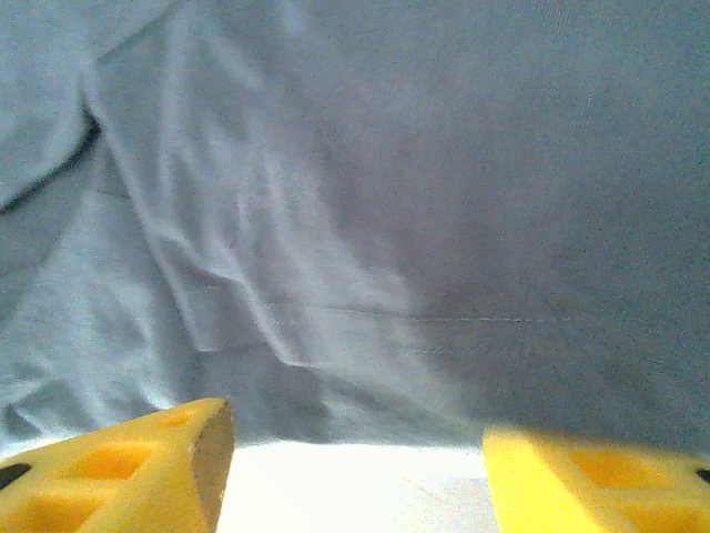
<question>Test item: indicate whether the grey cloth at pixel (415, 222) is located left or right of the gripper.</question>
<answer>Right</answer>
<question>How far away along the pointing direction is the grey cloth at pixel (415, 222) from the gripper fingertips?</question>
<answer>7.3 cm</answer>
